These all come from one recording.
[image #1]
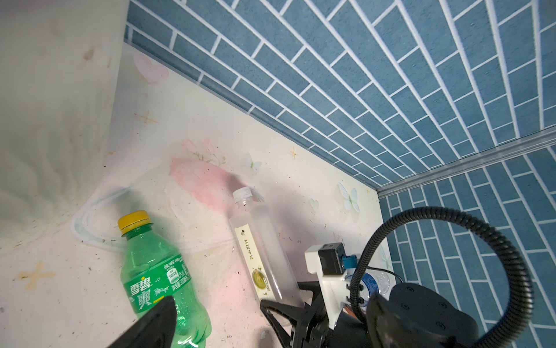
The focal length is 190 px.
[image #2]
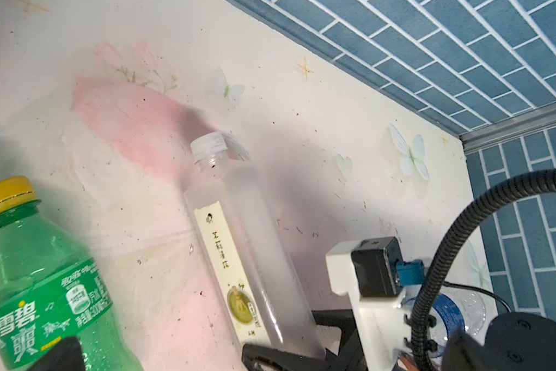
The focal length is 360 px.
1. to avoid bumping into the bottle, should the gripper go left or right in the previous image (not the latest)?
Right
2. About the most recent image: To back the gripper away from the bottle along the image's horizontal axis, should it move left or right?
Right
